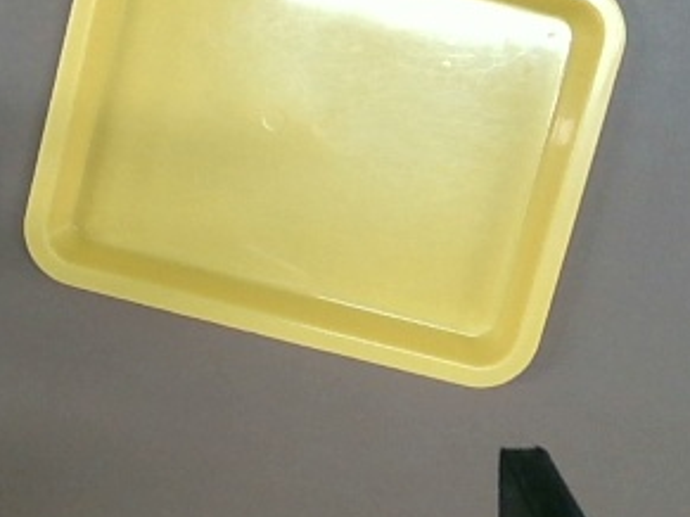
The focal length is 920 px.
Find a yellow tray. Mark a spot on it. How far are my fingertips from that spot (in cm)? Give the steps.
Where the fingertips would meet: at (229, 466), depth ≈ 16.4 cm
Yellow tray: at (323, 122), depth ≈ 58.9 cm
Forward = object depth - fingertip depth = 58.9 - 16.4 = 42.5 cm
Right of the fingertips ≈ 3.2 cm
Down from the fingertips ≈ -6.6 cm
Distance = √(forward² + right² + down²) = √(42.5² + 3.2² + (-6.6)²) = 43.1 cm
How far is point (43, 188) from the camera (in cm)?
57.3
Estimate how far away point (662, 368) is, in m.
0.594
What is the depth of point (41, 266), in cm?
60.5
